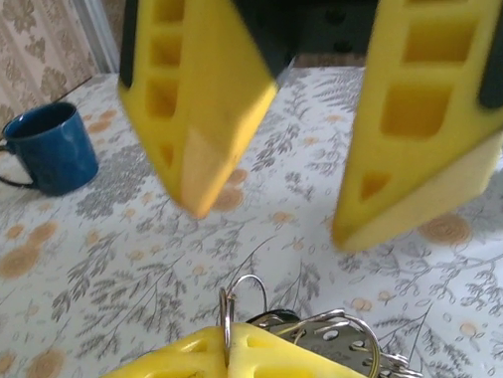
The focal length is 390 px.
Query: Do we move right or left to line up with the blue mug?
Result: Left
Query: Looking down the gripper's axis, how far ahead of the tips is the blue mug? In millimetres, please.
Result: Roughly 340 mm
